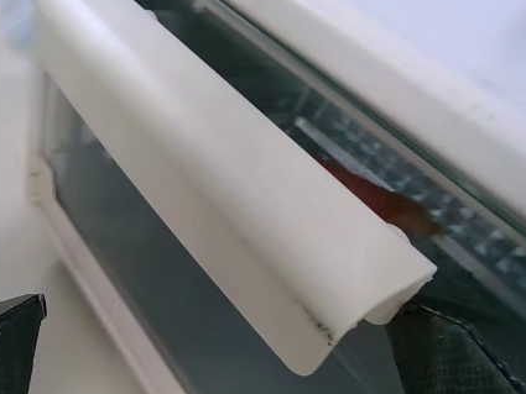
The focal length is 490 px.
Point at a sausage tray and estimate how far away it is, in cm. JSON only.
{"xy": [477, 248], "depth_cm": 9.1}
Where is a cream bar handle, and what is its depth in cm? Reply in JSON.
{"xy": [212, 174], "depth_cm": 9.2}
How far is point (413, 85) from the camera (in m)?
0.092
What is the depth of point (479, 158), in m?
0.085
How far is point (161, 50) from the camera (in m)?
0.112
